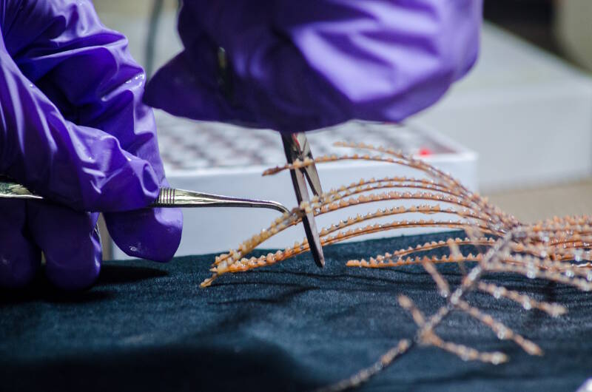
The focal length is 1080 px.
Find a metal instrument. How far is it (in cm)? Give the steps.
Position in the image: (301, 191)
Edge pixels: (294, 133), (319, 266)
Size in the image = √((319 - 294)² + (266 - 133)²) = 135 px
Real size ≈ 4.4 cm
Distance = focal length · real size / size in the image = 1080 · 4.4 / 135 = 35.2 cm
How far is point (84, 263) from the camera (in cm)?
34.0
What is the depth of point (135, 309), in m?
0.328
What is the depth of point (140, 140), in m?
0.351
